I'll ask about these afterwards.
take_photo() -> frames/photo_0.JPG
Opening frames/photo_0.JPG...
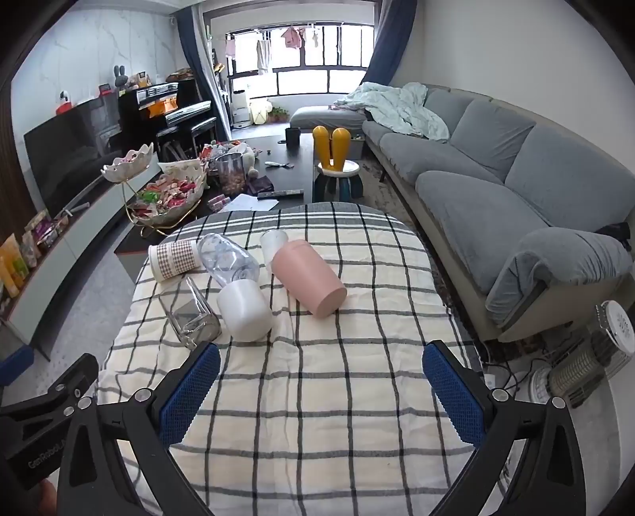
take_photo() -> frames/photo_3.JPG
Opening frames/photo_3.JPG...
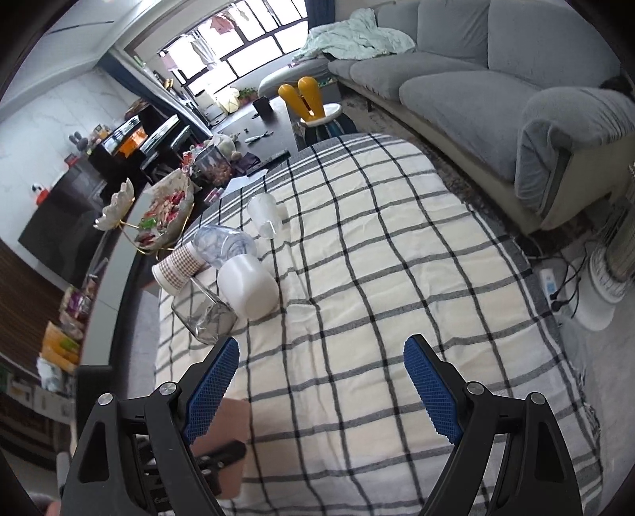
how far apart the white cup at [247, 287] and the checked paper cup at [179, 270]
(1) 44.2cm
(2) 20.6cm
2
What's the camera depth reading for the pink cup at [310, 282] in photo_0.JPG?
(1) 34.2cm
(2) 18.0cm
1
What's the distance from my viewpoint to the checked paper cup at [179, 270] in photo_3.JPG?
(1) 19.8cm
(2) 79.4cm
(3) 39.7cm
3
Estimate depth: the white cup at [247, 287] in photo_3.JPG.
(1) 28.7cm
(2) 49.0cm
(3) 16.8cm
1
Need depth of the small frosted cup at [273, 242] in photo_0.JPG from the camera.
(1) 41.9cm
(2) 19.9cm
1
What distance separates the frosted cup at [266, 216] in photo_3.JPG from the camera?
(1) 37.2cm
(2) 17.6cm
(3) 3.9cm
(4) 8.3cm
1
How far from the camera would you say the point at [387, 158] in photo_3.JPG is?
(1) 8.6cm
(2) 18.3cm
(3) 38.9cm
3
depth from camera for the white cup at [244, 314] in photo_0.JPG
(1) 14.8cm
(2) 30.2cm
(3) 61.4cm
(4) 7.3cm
2
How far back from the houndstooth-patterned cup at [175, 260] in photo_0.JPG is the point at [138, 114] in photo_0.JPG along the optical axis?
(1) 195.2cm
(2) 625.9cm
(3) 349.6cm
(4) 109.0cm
4
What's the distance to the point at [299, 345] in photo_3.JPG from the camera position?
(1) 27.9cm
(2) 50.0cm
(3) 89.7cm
1
